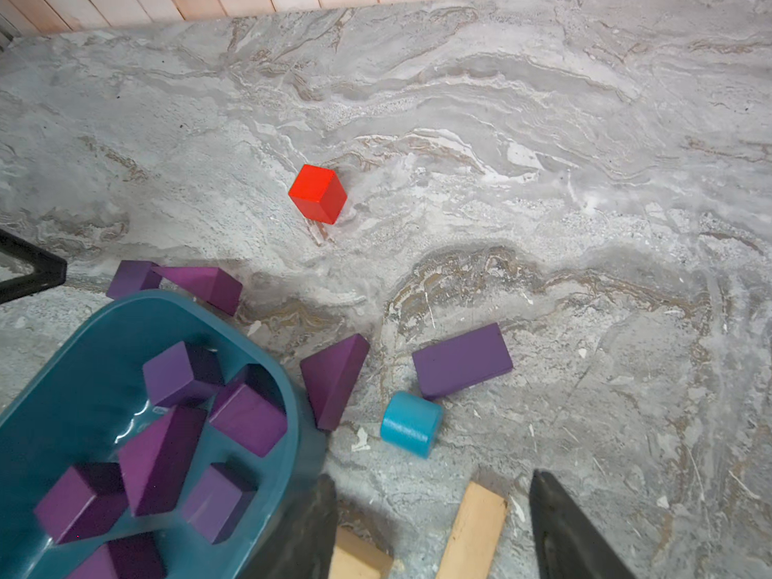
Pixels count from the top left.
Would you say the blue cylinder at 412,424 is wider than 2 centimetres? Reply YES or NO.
YES
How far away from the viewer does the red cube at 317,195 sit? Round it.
about 27 centimetres
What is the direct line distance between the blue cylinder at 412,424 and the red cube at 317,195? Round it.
about 18 centimetres
